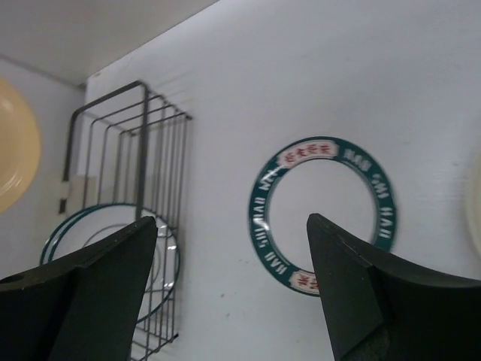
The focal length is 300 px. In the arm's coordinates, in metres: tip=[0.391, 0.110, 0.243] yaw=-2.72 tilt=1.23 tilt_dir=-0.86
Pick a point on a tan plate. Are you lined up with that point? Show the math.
Tan plate: at (20, 150)
Spot straight below the gripper: (363, 240)
Error right in the image ≈ -0.324 m
Error up in the image ≈ 0.110 m
Image right, in the arm's axes = (cos(yaw), sin(yaw)) = (cos(-2.72), sin(-2.72)) = (-0.912, -0.409)
Image up, in the arm's axes = (-sin(yaw), cos(yaw)) = (0.409, -0.912)
Move = error right · image right + error up · image up = -0.324 · (-0.912, -0.409) + 0.110 · (0.409, -0.912) = (0.340, 0.032) m
Goal = tip + move = (0.391, 0.110) + (0.340, 0.032) = (0.731, 0.142) m
Distance to move = √(0.340² + 0.032²) = 0.342 m
Lined up (within 0.02 m)? 0.342 ≥ 0.02, so no
